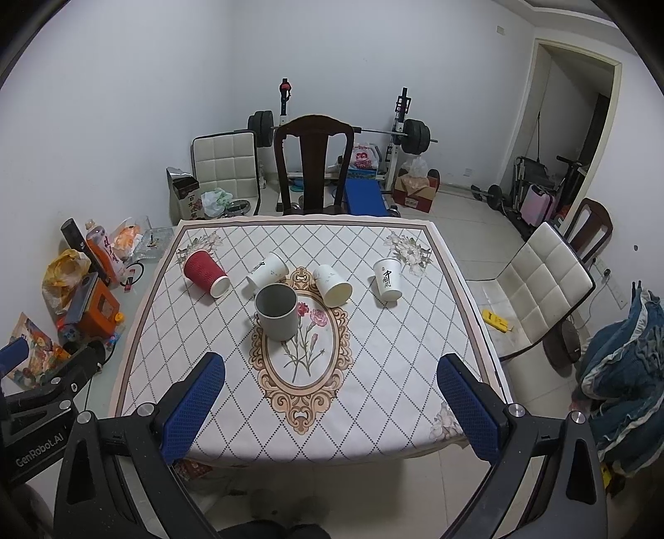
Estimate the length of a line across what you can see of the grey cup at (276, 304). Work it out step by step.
Real size ≈ 12.4 cm
Endpoints: (275, 283), (278, 341)
Apparent size = √((278 − 275)² + (341 − 283)²) = 58 px
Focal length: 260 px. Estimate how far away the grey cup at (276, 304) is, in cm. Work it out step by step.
Distance = focal length × real size ÷ apparent size = 260 × 12.4 ÷ 58 = 55.6 cm
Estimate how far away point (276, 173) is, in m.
2.42
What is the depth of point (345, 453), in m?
0.39
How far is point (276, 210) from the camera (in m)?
2.15
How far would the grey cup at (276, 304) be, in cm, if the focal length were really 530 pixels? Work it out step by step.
Distance = focal length × real size ÷ apparent size = 530 × 12.4 ÷ 58 = 113.3 cm
